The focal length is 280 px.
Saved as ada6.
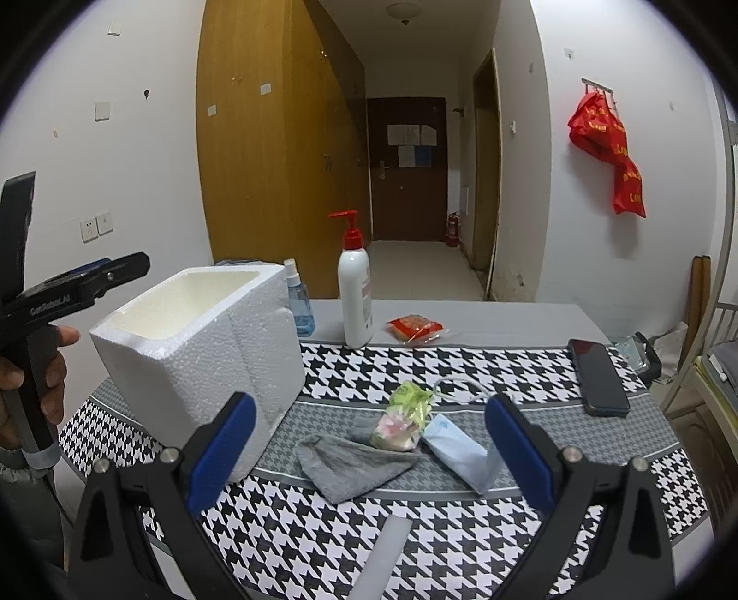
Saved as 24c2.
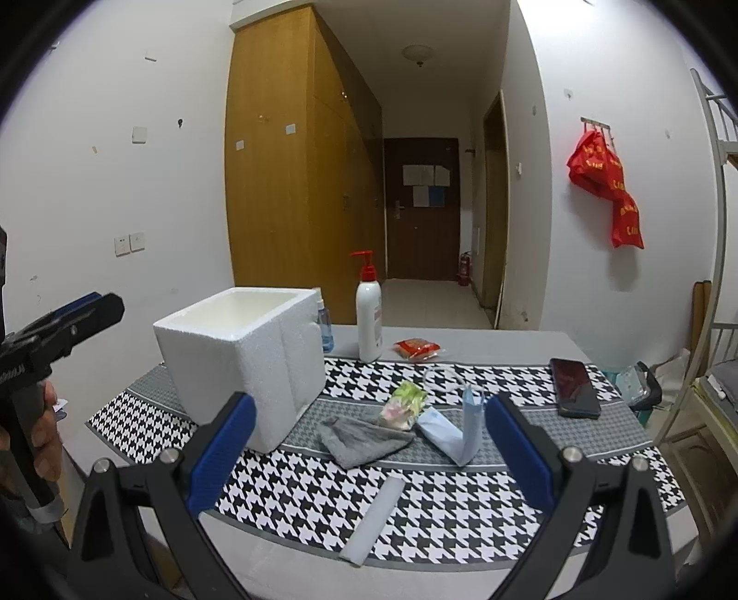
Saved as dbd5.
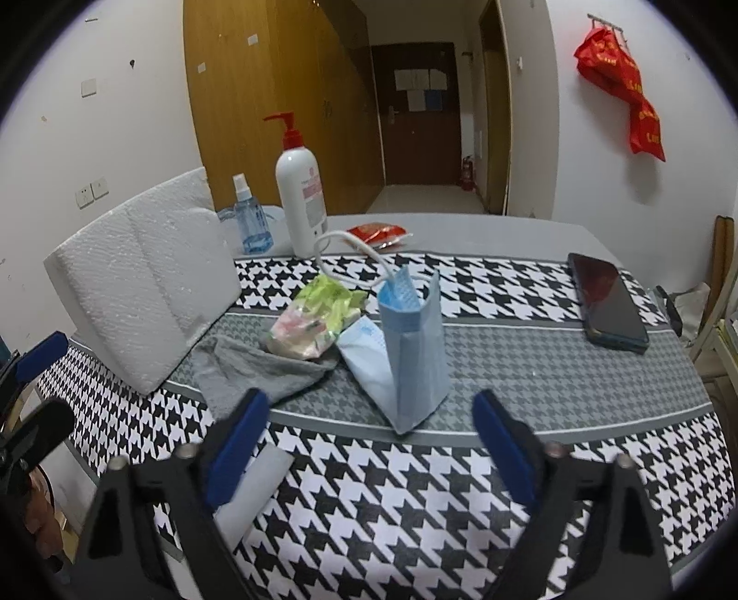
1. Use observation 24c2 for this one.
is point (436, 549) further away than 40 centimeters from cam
nope
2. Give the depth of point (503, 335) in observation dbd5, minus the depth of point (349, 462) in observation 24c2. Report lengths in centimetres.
-6.8 centimeters
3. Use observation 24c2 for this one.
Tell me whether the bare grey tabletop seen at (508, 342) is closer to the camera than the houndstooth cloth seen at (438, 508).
nope
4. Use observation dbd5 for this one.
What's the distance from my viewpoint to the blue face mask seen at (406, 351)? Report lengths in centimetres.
12.3 centimeters
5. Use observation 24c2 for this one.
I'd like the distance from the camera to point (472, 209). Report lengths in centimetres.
348.3 centimeters
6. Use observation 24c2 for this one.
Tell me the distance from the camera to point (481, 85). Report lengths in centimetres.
205.9 centimeters
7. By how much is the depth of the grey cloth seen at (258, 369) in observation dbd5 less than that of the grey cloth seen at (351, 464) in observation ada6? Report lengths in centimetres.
4.1 centimeters
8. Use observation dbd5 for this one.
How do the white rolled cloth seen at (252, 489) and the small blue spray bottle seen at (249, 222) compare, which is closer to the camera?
the white rolled cloth
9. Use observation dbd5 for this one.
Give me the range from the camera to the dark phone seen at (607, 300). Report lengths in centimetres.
21.8 centimeters
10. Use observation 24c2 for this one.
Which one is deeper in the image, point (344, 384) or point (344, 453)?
point (344, 384)
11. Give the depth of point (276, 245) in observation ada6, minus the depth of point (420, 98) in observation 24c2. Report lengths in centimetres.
-150.4 centimeters
